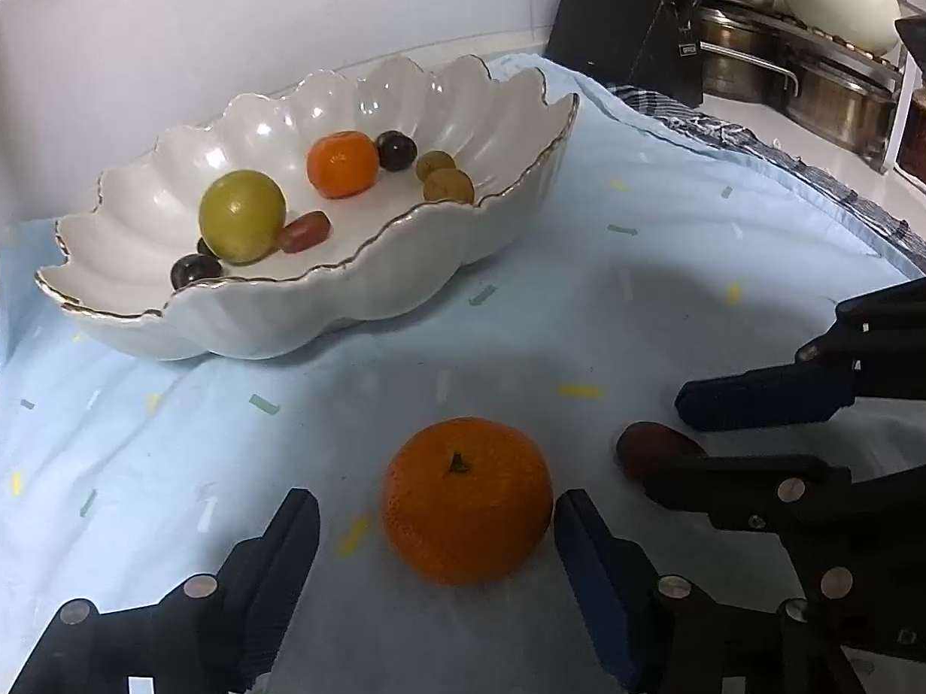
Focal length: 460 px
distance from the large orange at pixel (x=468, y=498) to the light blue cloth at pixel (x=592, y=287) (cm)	12.7
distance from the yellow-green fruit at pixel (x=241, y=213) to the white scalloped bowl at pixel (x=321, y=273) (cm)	11.4
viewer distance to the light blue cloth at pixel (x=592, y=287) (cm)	19.4
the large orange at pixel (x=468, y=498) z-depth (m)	0.108
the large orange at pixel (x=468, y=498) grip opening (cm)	4.5
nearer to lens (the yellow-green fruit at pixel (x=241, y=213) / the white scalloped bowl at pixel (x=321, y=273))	white scalloped bowl
